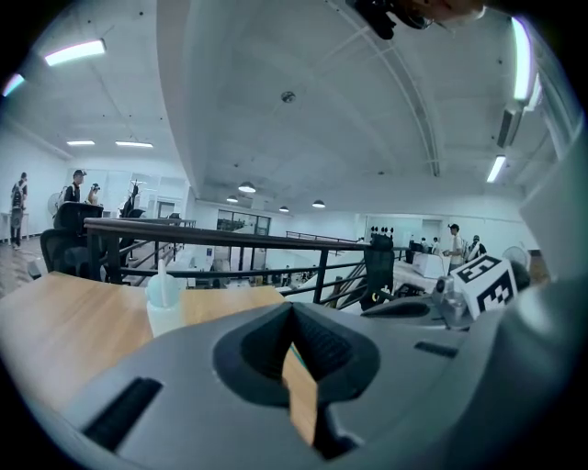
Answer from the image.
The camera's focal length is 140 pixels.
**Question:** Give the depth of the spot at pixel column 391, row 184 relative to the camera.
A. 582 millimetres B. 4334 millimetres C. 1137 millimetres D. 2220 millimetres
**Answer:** B.

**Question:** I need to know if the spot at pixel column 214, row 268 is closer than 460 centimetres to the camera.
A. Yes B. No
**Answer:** B.

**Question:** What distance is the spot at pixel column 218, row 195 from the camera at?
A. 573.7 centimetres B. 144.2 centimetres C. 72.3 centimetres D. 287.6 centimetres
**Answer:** A.

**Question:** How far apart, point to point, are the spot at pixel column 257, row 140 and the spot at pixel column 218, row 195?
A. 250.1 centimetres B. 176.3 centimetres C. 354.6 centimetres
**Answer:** C.

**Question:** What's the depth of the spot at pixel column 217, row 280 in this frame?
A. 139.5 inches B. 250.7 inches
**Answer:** B.

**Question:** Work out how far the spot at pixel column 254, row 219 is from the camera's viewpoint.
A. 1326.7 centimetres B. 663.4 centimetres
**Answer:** B.

